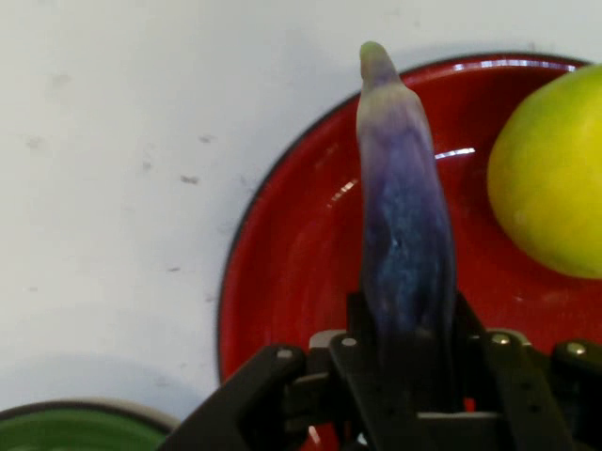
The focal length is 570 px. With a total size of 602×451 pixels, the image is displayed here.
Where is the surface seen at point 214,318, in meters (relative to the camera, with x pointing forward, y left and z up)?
(0.287, 0.044, -0.048)

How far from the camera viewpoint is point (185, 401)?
0.28 meters

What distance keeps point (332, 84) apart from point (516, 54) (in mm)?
93

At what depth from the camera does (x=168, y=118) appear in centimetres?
31.7

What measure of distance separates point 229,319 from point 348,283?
0.201 feet

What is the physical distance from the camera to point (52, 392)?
28.8cm

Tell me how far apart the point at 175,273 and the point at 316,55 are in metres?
0.14

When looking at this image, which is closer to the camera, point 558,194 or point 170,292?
point 558,194

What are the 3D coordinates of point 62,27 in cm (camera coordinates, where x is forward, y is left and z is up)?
(34.1, 14.2, 11.7)

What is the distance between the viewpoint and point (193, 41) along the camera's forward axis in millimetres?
327

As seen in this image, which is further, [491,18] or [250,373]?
[491,18]

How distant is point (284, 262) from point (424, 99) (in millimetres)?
103

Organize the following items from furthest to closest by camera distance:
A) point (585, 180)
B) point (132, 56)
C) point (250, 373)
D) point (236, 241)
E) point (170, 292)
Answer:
point (132, 56), point (170, 292), point (236, 241), point (585, 180), point (250, 373)

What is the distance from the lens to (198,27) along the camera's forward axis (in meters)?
0.33

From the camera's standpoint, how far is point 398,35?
12.23 inches

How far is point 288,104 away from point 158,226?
0.10 metres

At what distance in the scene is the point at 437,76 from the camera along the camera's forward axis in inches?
10.47

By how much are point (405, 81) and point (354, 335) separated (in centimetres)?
15.6

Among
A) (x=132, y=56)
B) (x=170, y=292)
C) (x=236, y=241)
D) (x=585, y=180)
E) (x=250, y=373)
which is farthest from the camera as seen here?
(x=132, y=56)

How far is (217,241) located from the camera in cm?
29.6

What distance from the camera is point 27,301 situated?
303 mm

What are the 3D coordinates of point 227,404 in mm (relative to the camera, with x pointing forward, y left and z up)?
(115, 15, -36)

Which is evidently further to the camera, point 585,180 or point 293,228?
point 293,228
